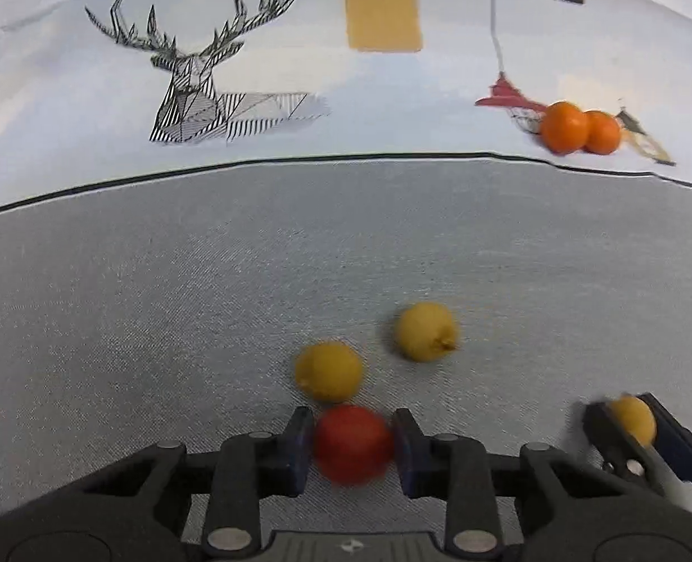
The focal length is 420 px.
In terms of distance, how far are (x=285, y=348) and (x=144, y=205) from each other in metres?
0.124

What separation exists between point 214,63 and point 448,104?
0.596 ft

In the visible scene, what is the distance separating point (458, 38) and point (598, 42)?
150 millimetres

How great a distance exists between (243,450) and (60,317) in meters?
0.155

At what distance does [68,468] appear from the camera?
14.2 centimetres

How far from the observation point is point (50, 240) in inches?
8.08

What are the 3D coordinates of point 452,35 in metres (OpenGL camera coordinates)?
(0.087, 0.210, -0.303)

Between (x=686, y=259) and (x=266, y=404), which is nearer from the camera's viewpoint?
(x=266, y=404)

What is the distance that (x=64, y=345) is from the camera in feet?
0.566

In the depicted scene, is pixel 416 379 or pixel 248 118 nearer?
pixel 416 379

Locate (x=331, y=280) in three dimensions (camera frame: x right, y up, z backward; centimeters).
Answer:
(-0.7, 0.0, -20.0)

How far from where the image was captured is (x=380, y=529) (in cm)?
14.1

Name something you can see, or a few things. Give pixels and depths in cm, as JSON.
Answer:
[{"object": "red fruit", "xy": [352, 443], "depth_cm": 13.4}]

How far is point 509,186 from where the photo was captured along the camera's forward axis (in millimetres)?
242

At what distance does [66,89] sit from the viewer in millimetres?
277

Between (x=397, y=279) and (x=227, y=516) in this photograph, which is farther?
(x=397, y=279)

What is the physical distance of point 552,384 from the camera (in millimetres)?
175

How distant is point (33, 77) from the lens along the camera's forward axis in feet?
0.888
